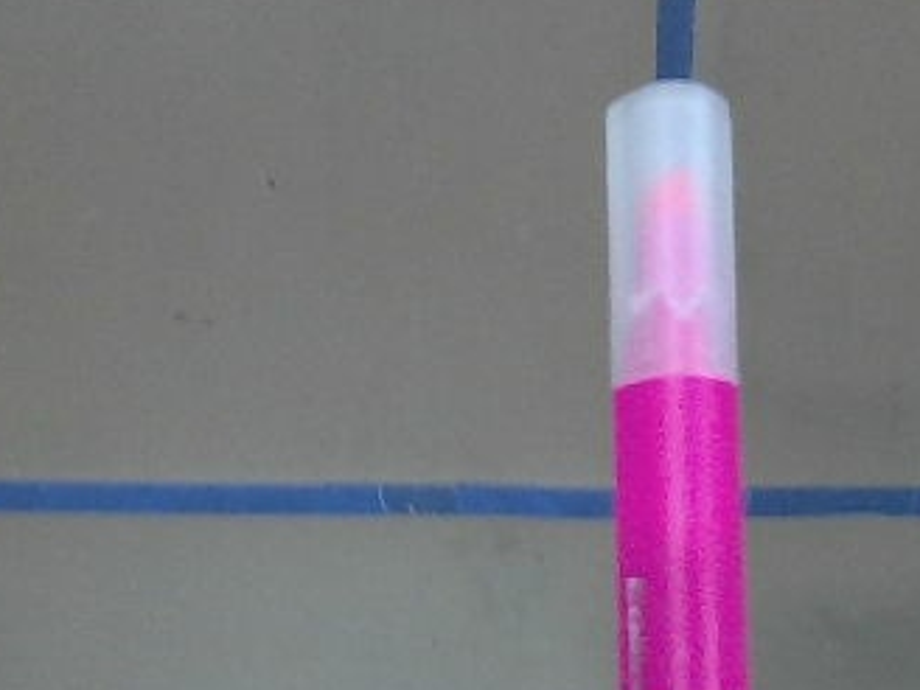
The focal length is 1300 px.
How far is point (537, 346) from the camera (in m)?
0.38
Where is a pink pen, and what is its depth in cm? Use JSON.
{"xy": [680, 483], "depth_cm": 14.7}
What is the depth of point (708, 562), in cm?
14.7
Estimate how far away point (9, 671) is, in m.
0.42
